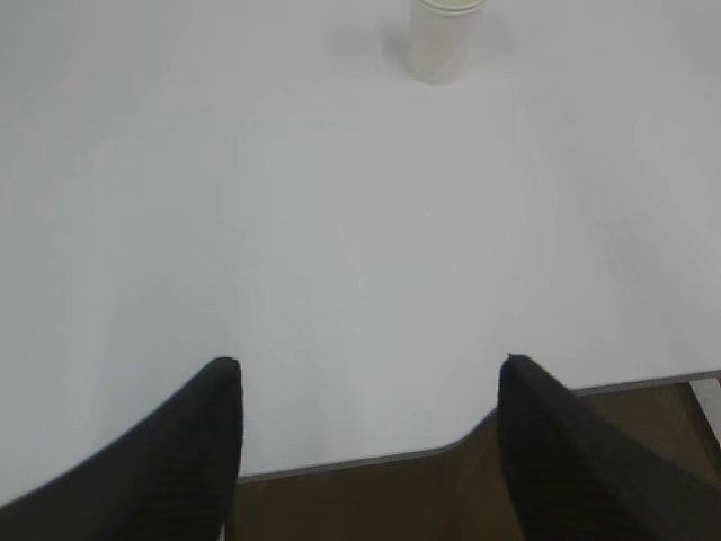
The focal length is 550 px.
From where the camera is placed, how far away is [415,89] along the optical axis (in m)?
0.517

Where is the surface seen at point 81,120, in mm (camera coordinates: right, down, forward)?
(-237, -112, 475)

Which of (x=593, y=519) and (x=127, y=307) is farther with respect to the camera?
(x=127, y=307)

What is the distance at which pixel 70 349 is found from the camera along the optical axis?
1.166ft

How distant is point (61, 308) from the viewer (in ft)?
1.223

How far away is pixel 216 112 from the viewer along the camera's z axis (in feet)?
1.597

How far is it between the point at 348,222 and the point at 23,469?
25.5cm

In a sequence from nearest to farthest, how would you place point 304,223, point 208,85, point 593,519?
point 593,519
point 304,223
point 208,85

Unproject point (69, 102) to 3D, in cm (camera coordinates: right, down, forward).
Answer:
(-25.4, -13.1, 48.8)

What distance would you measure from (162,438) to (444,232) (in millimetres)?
350

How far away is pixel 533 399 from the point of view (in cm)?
10.1

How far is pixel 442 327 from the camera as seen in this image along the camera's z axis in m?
0.373

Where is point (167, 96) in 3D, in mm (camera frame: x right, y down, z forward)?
(-172, -139, 496)

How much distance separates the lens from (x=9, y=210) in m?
0.418

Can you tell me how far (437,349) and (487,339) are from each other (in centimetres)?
3.5

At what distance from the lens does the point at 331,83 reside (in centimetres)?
51.5

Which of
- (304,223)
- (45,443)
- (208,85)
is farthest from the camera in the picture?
(208,85)

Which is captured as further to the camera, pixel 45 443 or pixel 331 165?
pixel 331 165

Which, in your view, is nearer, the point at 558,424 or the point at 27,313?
the point at 558,424

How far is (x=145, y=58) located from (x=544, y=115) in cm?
37.2

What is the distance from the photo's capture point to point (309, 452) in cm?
32.4

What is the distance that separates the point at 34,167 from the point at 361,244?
26.8 centimetres

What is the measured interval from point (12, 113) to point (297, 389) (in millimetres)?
355
